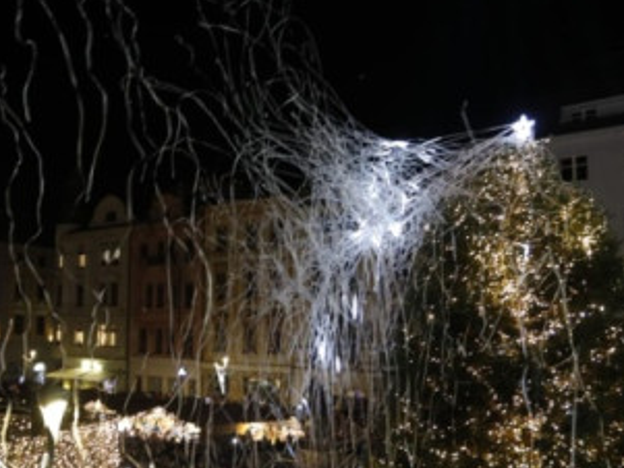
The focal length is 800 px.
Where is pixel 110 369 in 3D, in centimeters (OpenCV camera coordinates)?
(-1231, 833, 4762)

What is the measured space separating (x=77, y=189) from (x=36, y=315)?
35.6 ft

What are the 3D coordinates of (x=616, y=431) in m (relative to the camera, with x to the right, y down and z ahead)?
(3.87, 2.61, 11.44)

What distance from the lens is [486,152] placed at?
12.3 metres

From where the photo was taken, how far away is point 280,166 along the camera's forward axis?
129 feet

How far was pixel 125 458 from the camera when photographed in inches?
860

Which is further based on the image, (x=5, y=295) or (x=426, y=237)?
(x=5, y=295)

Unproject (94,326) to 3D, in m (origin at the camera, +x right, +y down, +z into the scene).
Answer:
(-12.72, 5.41, 45.39)

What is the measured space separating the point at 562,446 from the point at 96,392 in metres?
29.5

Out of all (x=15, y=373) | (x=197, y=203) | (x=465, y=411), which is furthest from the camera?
(x=15, y=373)

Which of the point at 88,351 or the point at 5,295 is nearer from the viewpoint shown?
the point at 88,351

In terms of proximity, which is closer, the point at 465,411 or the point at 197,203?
the point at 465,411

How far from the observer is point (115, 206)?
4952 cm

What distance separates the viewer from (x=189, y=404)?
3778cm

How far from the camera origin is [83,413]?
19.0m

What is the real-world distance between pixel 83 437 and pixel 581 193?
9.74 metres

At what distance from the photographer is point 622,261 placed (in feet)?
39.9

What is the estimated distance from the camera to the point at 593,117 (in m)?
32.9

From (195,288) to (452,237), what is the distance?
106 ft

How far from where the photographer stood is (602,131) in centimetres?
3149

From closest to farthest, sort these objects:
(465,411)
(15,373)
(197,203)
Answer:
(465,411), (197,203), (15,373)

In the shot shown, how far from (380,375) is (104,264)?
37786 millimetres

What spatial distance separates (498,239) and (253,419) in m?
22.0
